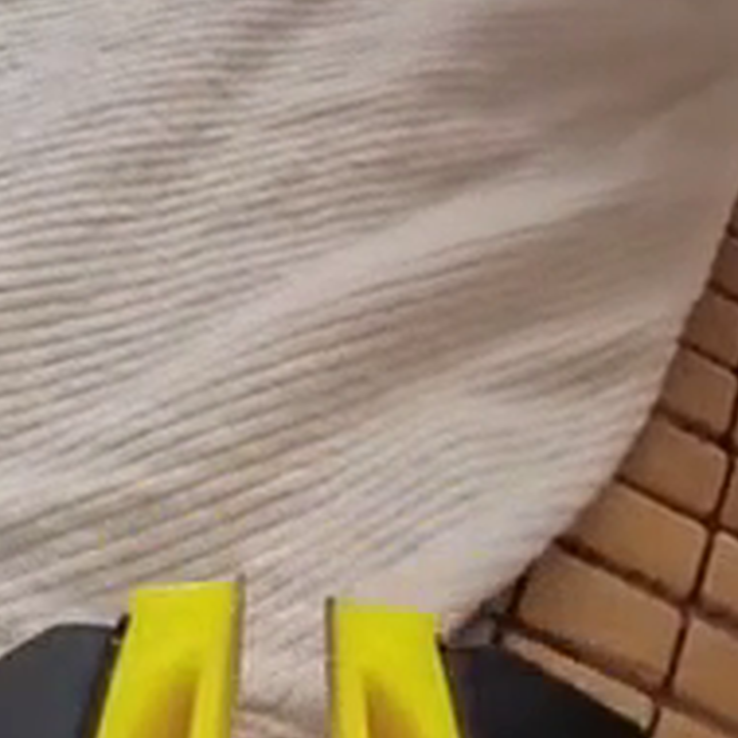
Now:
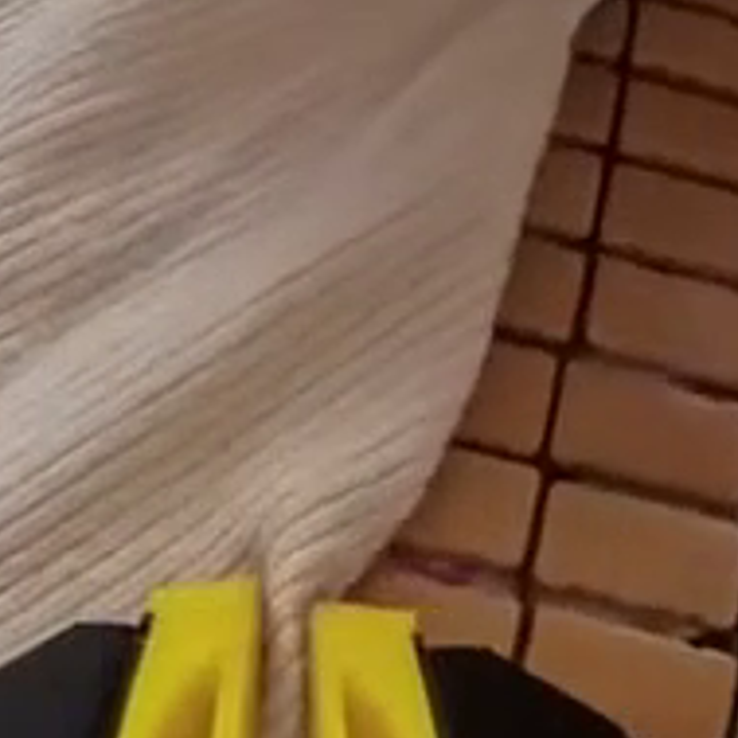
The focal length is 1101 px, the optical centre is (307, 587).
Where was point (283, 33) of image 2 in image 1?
[593, 63]
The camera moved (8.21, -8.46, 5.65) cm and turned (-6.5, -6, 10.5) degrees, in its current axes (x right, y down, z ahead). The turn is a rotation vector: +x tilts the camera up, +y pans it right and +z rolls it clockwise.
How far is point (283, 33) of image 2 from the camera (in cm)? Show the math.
In image 1: (593, 63)
Lens distortion: too large to triangulate
Depth by eye ≈ 19.9 cm
